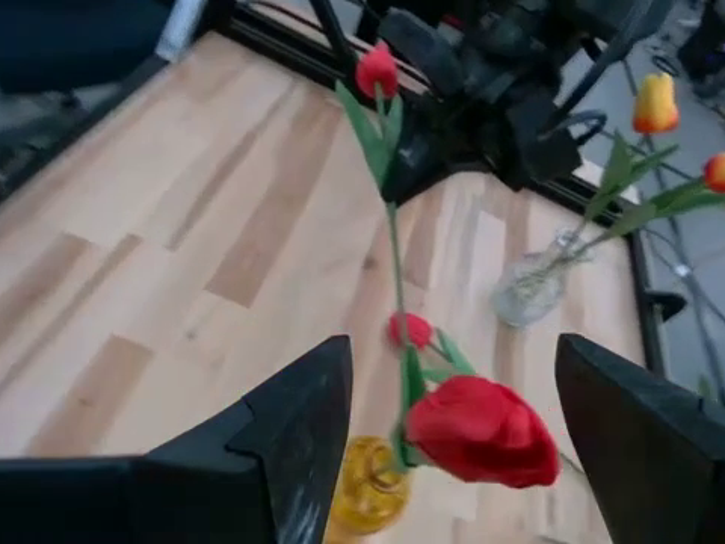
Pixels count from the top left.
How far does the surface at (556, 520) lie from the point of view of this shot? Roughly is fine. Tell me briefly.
About 456 mm.

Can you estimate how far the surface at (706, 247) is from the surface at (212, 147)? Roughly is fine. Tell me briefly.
roughly 2975 mm

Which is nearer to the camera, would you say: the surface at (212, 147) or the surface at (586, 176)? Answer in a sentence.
The surface at (212, 147) is in front.

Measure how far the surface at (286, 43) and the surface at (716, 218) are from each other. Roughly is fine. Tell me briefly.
Around 3185 mm, point to point.

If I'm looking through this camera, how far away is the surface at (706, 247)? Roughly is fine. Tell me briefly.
2636 mm from the camera.

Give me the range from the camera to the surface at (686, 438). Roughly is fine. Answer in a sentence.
That's 59 mm.

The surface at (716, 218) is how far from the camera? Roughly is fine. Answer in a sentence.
I'd say 2886 mm.

